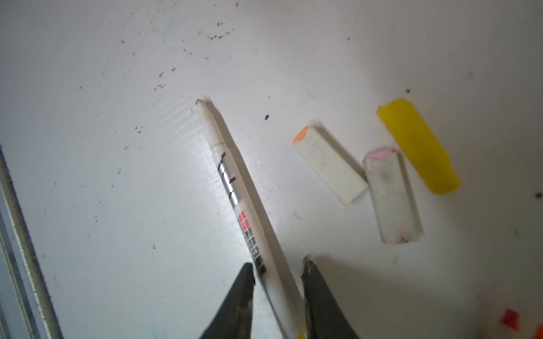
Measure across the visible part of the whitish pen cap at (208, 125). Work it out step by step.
Physical size: about 2.9 cm
Edges: (197, 99), (217, 145)
Apparent size = sqrt((217 - 197)^2 + (145 - 99)^2) = 50 px
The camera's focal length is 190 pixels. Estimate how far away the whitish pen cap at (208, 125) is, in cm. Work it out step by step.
Depth = focal length * physical size / apparent size = 190 * 2.9 / 50 = 11.0 cm
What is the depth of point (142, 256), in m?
0.119
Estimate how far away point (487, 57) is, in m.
0.082
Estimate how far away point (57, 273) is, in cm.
13.6
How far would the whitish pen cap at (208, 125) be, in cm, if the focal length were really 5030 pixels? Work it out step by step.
Depth = focal length * physical size / apparent size = 5030 * 2.9 / 50 = 291.7 cm
